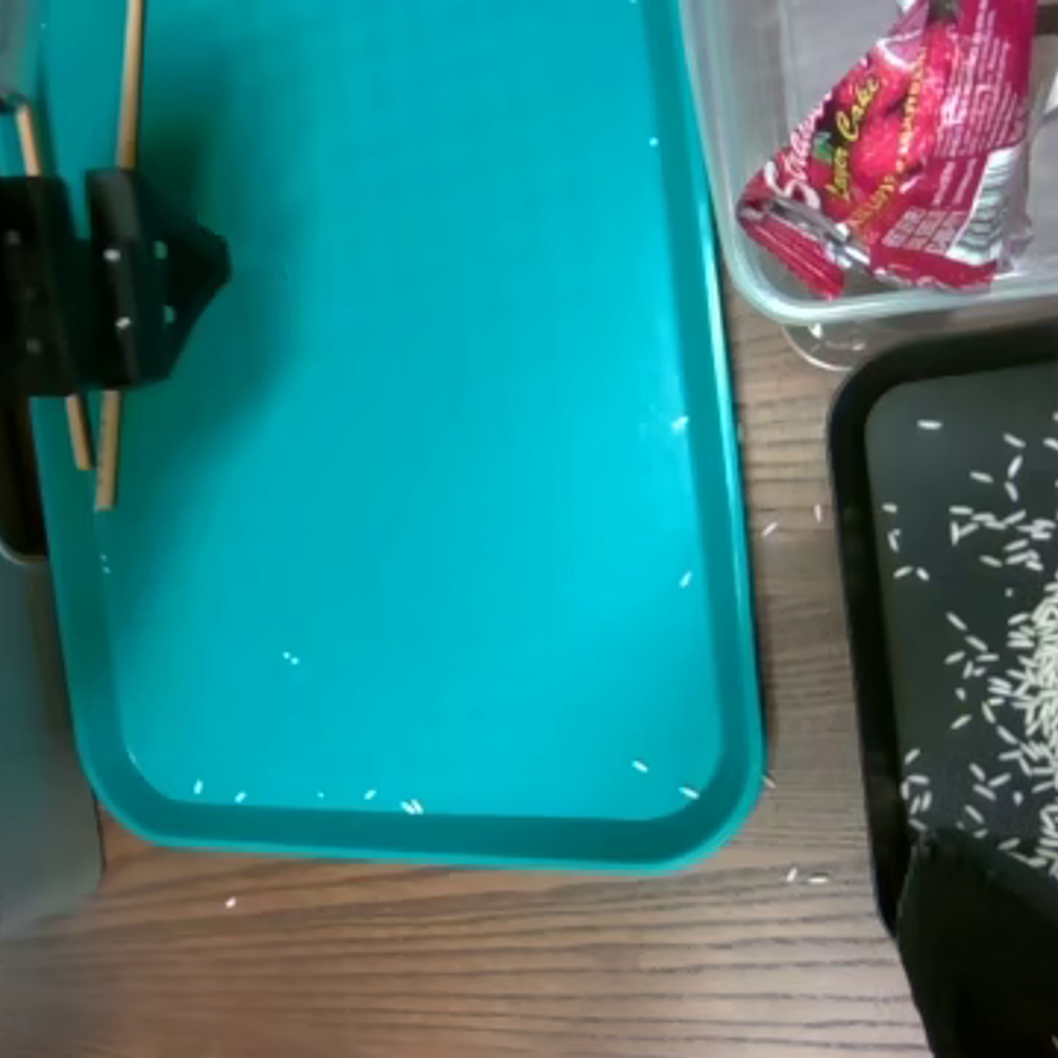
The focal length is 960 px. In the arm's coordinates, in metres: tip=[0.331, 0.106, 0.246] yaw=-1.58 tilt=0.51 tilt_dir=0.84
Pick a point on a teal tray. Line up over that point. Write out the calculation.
Teal tray: pixel (407, 577)
Going straight down, the gripper lands at: (727, 560)
Gap right in the picture: about -0.122 m
Gap up in the picture: about -0.015 m
Picture right, in the arm's axes = (cos(yaw), sin(yaw)) = (cos(-1.58), sin(-1.58)) = (-0.009, -1.000)
Picture up, in the arm's axes = (-sin(yaw), cos(yaw)) = (1.000, -0.009)
Move = gap right * picture right + gap up * picture up = -0.122 * (-0.009, -1.000) + (-0.015) * (1.000, -0.009) = (-0.014, 0.122) m
New position = tip + move = (0.331, 0.106) + (-0.014, 0.122) = (0.317, 0.228) m
Distance to move = sqrt((-0.014)^2 + 0.122^2) = 0.123 m
Lined up to begin with (within 0.02 m)? 0.123 >= 0.02, so no
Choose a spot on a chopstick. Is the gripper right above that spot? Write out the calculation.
Chopstick: pixel (133, 57)
Going straight down, the gripper lands at: (727, 560)
Gap right in the picture: about -0.249 m
Gap up in the picture: about 0.200 m
Picture right, in the arm's axes = (cos(yaw), sin(yaw)) = (cos(-1.58), sin(-1.58)) = (-0.009, -1.000)
Picture up, in the arm's axes = (-sin(yaw), cos(yaw)) = (1.000, -0.009)
Move = gap right * picture right + gap up * picture up = -0.249 * (-0.009, -1.000) + 0.200 * (1.000, -0.009) = (0.202, 0.247) m
New position = tip + move = (0.331, 0.106) + (0.202, 0.247) = (0.533, 0.353) m
Distance to move = sqrt(0.202^2 + 0.247^2) = 0.319 m
Lined up (within 0.02 m)? 0.319 >= 0.02, so no
